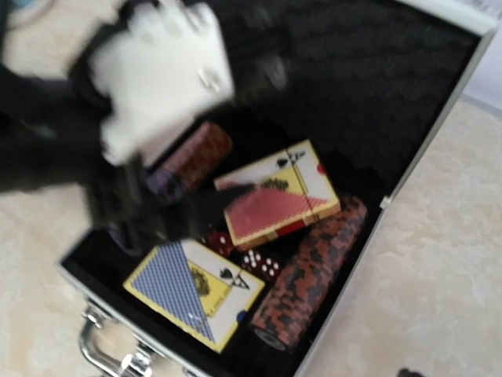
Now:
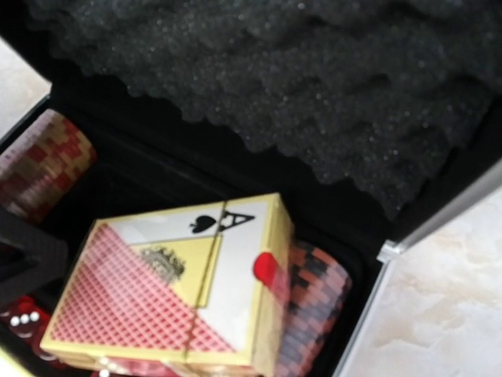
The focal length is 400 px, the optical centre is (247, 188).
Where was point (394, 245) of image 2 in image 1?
[387, 198]
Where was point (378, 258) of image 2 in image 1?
[380, 206]
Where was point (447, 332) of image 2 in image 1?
[414, 251]
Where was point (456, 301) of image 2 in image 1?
[419, 236]
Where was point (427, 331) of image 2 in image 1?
[404, 249]
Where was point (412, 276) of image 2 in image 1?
[396, 222]
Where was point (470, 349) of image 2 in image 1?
[426, 260]
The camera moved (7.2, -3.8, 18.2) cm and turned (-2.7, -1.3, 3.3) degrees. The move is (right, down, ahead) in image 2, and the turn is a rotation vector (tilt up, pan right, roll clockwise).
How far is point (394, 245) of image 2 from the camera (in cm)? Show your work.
Same point in image 1: (387, 198)
Lens distortion: too large to triangulate
Depth ≈ 15.5 cm
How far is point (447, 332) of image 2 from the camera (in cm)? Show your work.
Same point in image 1: (414, 251)
Lens distortion: too large to triangulate
Depth ≈ 17.7 cm
